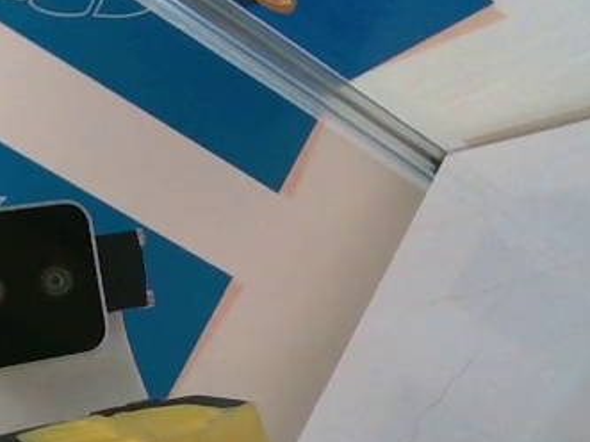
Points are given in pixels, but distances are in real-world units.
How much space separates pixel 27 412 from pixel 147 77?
63.0 cm

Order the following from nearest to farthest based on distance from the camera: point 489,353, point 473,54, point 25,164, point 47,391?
point 47,391 → point 489,353 → point 473,54 → point 25,164

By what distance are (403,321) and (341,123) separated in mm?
258

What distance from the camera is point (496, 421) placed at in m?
0.505

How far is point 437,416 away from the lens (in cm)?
56.1

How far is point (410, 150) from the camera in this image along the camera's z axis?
0.847m

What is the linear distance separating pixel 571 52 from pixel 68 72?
47.3 cm

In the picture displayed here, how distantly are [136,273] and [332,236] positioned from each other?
636 mm

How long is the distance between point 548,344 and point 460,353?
0.089m

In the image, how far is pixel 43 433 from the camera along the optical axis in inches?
5.28

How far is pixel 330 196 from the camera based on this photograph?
2.724ft

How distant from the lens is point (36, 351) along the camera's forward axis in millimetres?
176

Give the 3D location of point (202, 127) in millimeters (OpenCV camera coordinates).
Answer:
(-104, -103, 779)

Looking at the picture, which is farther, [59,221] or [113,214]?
[113,214]

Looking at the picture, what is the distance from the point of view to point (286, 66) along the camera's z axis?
0.795m

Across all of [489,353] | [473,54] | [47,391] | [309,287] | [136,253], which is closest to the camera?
[47,391]

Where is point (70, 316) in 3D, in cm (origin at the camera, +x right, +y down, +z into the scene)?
(-6.0, 2.6, 18.2)

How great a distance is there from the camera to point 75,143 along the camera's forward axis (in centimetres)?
72.8

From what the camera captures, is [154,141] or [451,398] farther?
[154,141]

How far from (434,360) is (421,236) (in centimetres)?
17.9

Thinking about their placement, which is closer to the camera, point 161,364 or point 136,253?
point 136,253

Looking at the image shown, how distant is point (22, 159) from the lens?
27.83 inches

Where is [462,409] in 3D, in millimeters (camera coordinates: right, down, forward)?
(125, 143, 541)
